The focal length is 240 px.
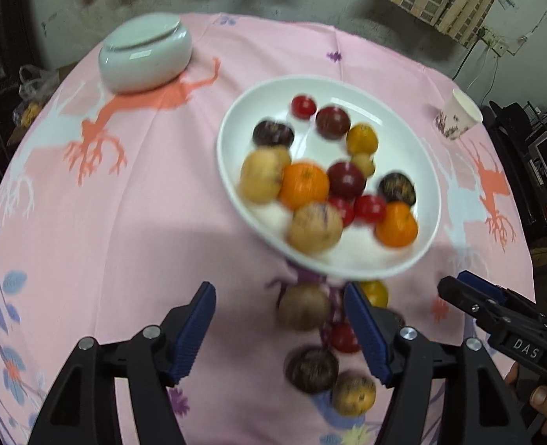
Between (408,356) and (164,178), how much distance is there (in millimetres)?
233

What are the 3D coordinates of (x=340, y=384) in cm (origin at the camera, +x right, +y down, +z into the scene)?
(5.6, 13.5, 16.3)

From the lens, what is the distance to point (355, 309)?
10.1 cm

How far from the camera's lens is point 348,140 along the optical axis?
0.246 meters

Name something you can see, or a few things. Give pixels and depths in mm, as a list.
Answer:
- round white plate (430, 193): 242 mm

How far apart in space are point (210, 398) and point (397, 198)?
0.258 m

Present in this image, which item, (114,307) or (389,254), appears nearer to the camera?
(114,307)

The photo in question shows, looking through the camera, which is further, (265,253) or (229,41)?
(229,41)

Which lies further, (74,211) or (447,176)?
(447,176)

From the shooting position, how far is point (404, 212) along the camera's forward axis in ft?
0.661

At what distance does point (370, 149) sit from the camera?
0.789 ft

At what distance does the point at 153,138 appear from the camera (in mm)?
230

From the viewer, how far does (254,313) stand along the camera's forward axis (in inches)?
7.48

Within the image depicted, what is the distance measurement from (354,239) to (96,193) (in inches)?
10.34

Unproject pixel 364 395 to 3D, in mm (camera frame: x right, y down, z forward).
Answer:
(75, 143, 151)

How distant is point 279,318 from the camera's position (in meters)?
0.191

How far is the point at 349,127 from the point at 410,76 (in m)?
0.316

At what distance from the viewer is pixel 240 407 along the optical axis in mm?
156
